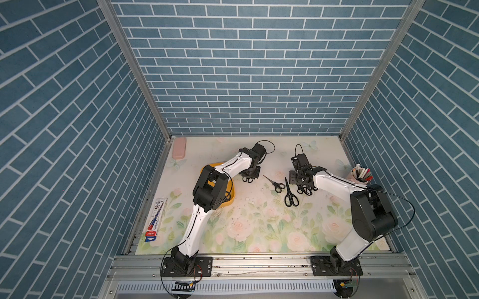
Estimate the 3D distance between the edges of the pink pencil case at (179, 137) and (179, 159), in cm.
16.9
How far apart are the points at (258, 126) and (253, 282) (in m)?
0.844
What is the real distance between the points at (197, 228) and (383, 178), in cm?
89.1
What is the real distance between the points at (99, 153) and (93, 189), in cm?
13.5
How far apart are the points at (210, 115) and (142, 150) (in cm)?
43.1
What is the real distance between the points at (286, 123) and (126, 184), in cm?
94.4
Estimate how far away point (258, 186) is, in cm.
100.3
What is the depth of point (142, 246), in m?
0.804
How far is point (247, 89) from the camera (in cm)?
100.7
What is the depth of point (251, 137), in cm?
125.2
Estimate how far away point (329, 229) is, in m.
0.855
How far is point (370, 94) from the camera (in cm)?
100.1
